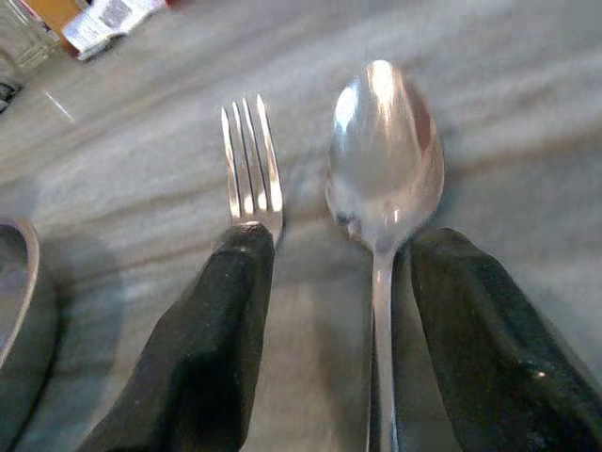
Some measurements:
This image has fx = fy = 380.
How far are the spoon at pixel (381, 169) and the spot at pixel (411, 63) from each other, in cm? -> 7.0
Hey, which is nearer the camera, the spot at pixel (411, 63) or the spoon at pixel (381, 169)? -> spoon at pixel (381, 169)
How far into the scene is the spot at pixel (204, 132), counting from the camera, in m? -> 0.207
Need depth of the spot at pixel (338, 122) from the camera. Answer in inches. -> 5.2
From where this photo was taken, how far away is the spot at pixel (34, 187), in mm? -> 264
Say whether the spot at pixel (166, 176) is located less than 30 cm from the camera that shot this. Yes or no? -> Yes.
